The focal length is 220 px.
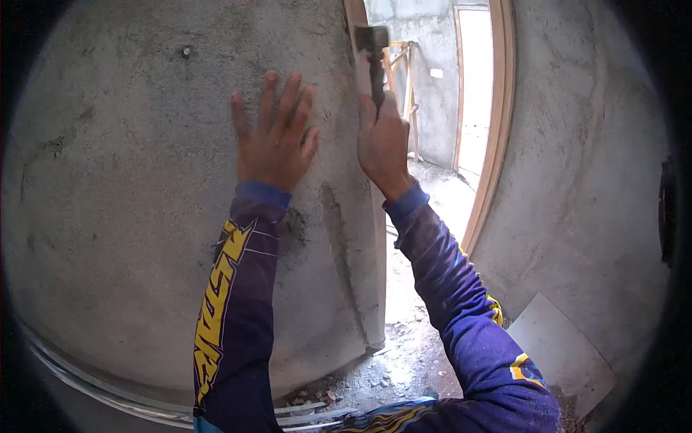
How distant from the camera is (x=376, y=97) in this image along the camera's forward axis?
262mm

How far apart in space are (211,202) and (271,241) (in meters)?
0.11

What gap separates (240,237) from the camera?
0.27 metres

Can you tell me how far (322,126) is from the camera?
13.06 inches

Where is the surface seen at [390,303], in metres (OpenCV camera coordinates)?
(0.316, 0.605, 1.446)

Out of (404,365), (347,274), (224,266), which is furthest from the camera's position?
(404,365)

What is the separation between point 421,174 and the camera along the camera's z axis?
2.64m

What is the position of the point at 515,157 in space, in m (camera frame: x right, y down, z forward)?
(0.837, -0.283, 0.825)

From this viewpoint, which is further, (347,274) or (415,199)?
(347,274)

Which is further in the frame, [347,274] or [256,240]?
[347,274]

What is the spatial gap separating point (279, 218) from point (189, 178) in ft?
0.49

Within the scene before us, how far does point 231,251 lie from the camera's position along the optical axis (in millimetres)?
266

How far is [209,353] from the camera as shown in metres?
0.20

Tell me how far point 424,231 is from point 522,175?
3.209ft

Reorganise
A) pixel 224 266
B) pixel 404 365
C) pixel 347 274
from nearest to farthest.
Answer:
1. pixel 224 266
2. pixel 347 274
3. pixel 404 365

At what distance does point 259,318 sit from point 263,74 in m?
0.34

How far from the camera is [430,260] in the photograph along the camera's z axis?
289 millimetres

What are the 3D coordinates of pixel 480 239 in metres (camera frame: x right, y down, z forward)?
(0.869, 0.151, 1.236)

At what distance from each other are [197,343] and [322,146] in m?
0.35

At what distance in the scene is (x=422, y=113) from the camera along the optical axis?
236.6 cm

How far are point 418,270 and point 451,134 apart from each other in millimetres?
2434

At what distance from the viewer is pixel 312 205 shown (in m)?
0.41
